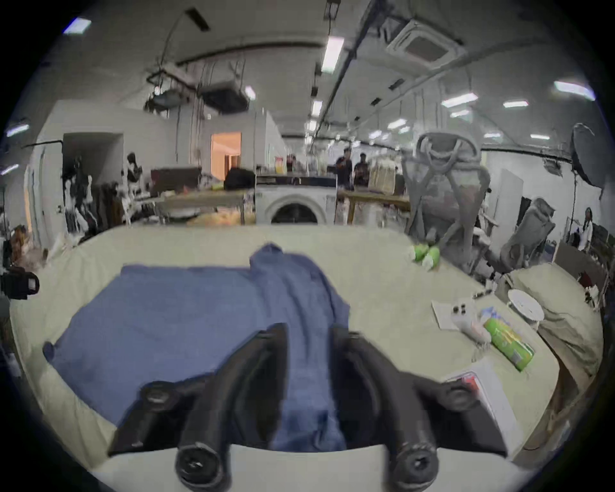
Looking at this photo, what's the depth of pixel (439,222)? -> 814 mm
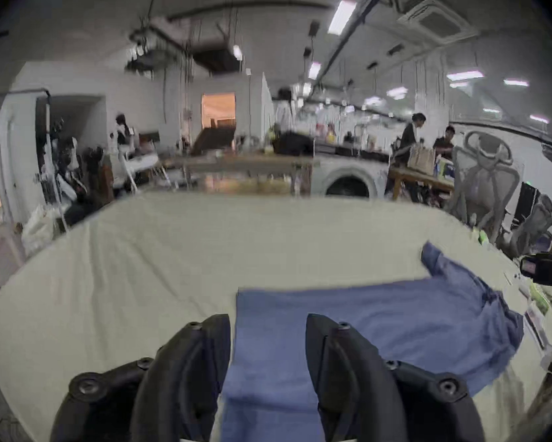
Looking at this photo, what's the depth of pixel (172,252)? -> 406 mm
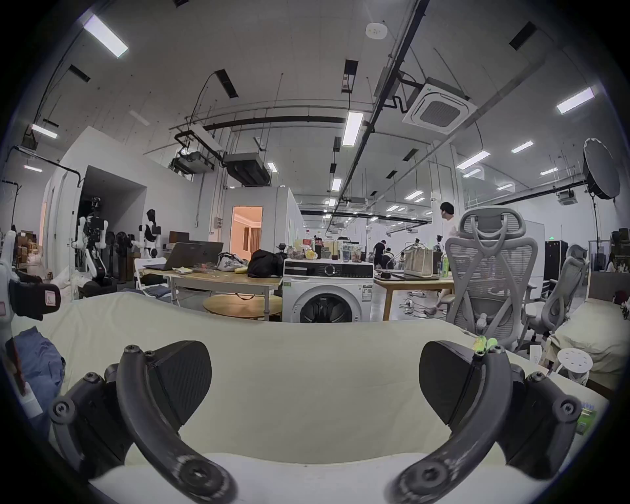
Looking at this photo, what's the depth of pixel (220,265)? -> 1227 mm
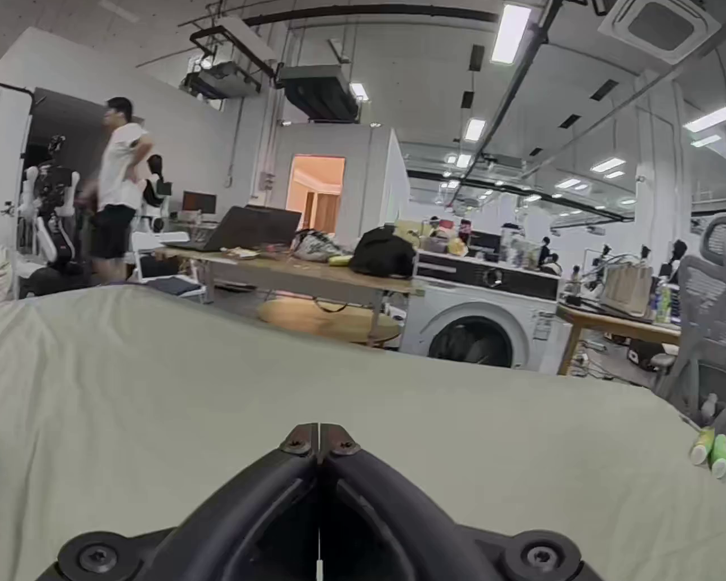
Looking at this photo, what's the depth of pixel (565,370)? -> 1156 mm
